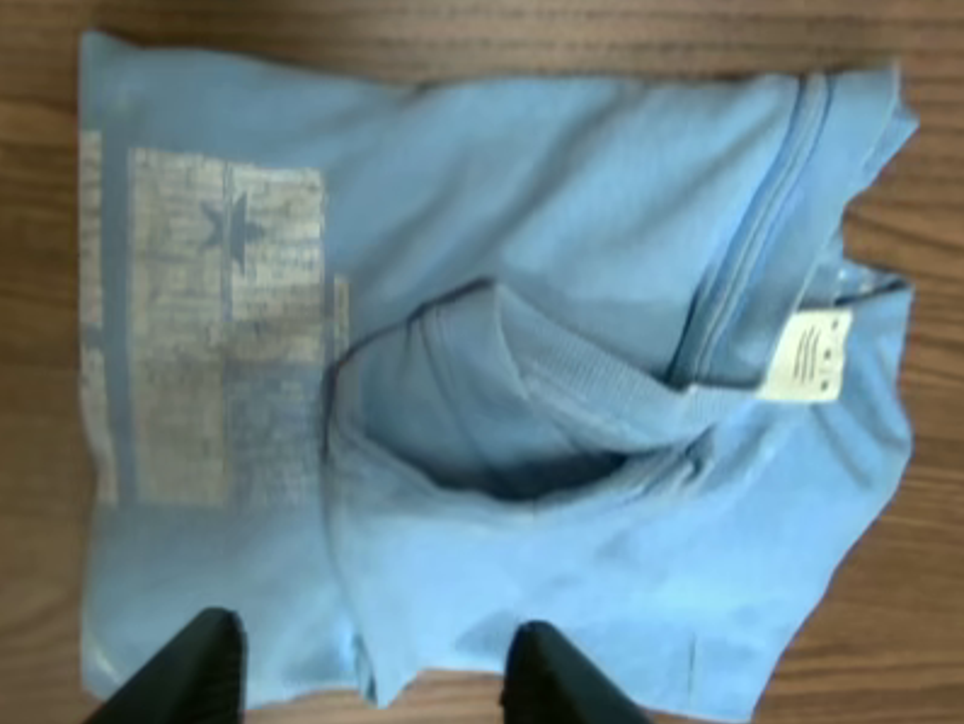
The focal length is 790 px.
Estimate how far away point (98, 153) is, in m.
0.215
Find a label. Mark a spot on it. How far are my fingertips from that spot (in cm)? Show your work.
Where the fingertips would meet: pixel (372, 651), depth ≈ 9.5 cm
Label: pixel (810, 349), depth ≈ 21.7 cm
Forward = object depth - fingertip depth = 21.7 - 9.5 = 12.2 cm
Right of the fingertips ≈ 12.0 cm
Down from the fingertips ≈ -4.0 cm
Total distance = √(forward² + right² + down²) = √(12.2² + 12.0² + (-4.0)²) = 17.6 cm
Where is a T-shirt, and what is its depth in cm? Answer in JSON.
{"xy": [492, 337], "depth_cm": 20.7}
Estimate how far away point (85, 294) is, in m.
0.226
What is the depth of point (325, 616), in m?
0.239
